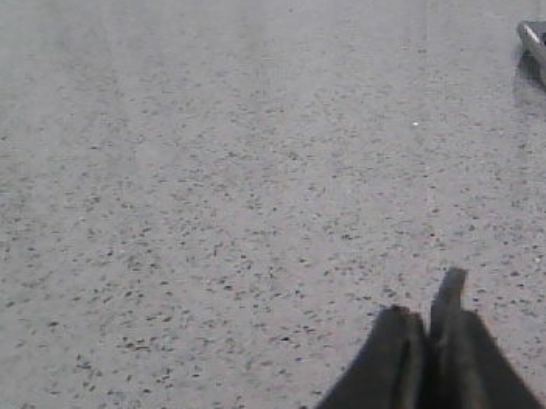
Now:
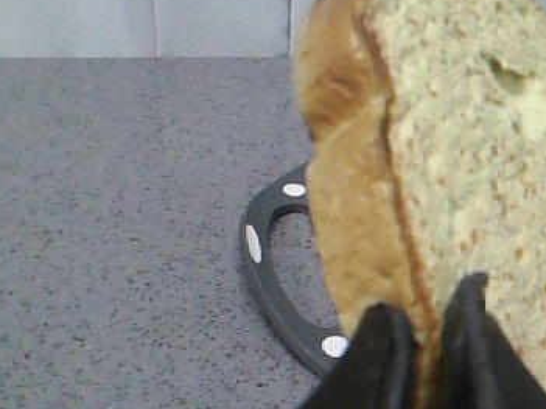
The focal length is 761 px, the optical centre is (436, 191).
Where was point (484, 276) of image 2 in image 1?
out of view
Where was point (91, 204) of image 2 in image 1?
[382, 37]
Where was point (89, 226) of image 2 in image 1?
[383, 46]
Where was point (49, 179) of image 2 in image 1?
[346, 25]
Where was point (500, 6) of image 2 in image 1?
out of view
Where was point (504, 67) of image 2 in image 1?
out of view
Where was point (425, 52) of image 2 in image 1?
out of view
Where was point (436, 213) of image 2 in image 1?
out of view
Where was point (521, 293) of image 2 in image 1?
out of view
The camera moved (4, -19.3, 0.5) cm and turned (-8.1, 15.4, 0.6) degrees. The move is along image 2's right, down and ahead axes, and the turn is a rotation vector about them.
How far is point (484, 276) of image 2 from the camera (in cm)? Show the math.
In image 1: out of view, so can't triangulate
Depth ≈ 12.7 cm
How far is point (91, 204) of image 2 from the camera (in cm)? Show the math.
In image 1: (382, 37)
Lens distortion: small
Corrected for the turn = (382, 37) rotated by (8.1, -15.4, -0.6) degrees = (157, -91)
Shift in y = -91 − 204 = -295 px
Pixels from centre = -91 − 191 = -282 px
Depth = (focal length × move down − pixels from centre × move ahead) / shift = (761 × (-19.3) − (-282) × 0.5) / (-295) = (-14687.3 − (-141)) / (-295) = -14546.3 / (-295) = 49.3 cm
